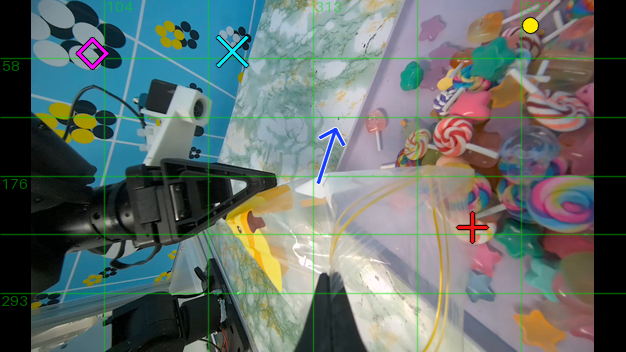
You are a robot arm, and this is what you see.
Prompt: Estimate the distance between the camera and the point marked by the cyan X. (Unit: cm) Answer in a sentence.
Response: That's 47.9 centimetres.

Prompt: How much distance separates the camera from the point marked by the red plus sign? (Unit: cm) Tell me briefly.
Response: 13.9 centimetres.

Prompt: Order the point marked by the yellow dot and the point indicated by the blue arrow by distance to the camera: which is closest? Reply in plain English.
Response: The point marked by the yellow dot, by the look of it.

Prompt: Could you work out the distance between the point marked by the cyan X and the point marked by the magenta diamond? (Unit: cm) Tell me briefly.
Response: 24.3 centimetres

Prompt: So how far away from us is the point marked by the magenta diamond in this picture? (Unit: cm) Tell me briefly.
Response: 34.6 centimetres.

